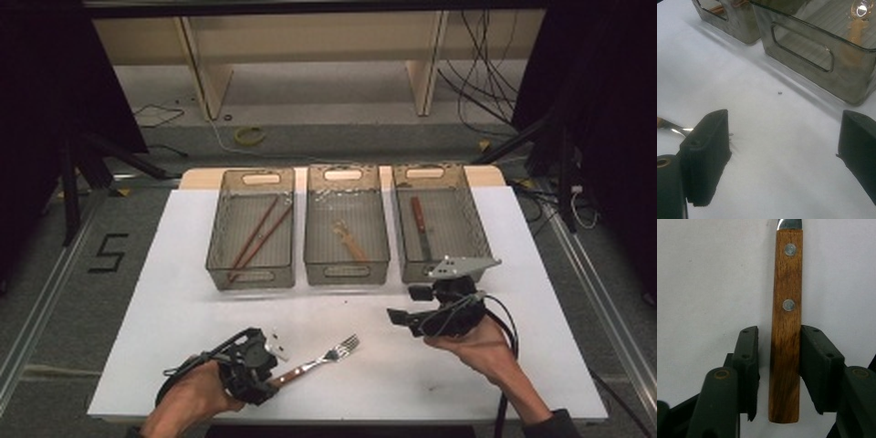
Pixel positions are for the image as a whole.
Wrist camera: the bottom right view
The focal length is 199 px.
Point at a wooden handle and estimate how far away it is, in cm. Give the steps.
Position in the image: (787, 332)
Edge pixels: (772, 320), (801, 321)
Span in pixels = sqrt((801 - 772)^2 + (321 - 320)^2) = 29 px
Physical span: about 1.3 cm
Distance = focal length * physical span / span in pixels = 199 * 1.3 / 29 = 8.9 cm
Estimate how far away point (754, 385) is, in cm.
7.1
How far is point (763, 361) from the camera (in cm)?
10.9
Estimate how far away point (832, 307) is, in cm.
11.0
